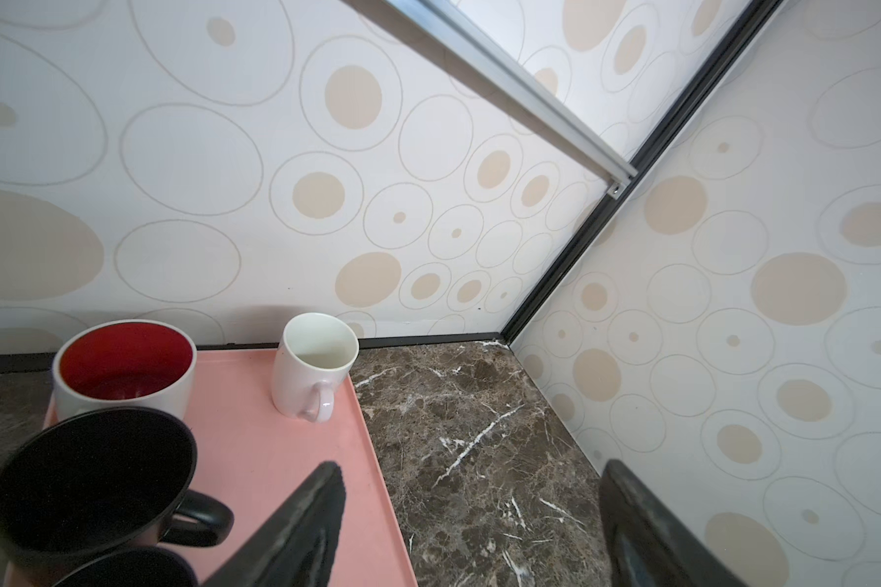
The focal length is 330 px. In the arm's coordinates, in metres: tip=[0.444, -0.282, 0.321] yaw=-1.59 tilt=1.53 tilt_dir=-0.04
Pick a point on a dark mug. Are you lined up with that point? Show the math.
Dark mug: pixel (93, 483)
Spot straight below the gripper: below the picture
Gap right in the picture ≈ -0.157 m
Gap up in the picture ≈ 0.091 m
Picture right, in the arm's axes = (cos(yaw), sin(yaw)) = (cos(-1.59), sin(-1.59)) = (-0.019, -1.000)
Picture up, in the arm's axes = (-sin(yaw), cos(yaw)) = (1.000, -0.019)
Move = gap right × picture right + gap up × picture up = -0.157 × (-0.019, -1.000) + 0.091 × (1.000, -0.019) = (0.094, 0.155) m
Goal = tip + move = (0.444, -0.282) + (0.094, 0.155) = (0.538, -0.127) m
Length of the move = √(0.094² + 0.155²) = 0.181 m
Lined up (within 0.02 m)? 0.181 ≥ 0.02, so no
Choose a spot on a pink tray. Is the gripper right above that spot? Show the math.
Pink tray: pixel (261, 450)
Spot straight below the gripper: below the picture
Gap right in the picture ≈ -0.071 m
Gap up in the picture ≈ 0.176 m
Picture right, in the arm's axes = (cos(yaw), sin(yaw)) = (cos(-1.59), sin(-1.59)) = (-0.019, -1.000)
Picture up, in the arm's axes = (-sin(yaw), cos(yaw)) = (1.000, -0.019)
Move = gap right × picture right + gap up × picture up = -0.071 × (-0.019, -1.000) + 0.176 × (1.000, -0.019) = (0.177, 0.068) m
Goal = tip + move = (0.444, -0.282) + (0.177, 0.068) = (0.621, -0.214) m
Length of the move = √(0.177² + 0.068²) = 0.190 m
Lined up (within 0.02 m)? 0.190 ≥ 0.02, so no
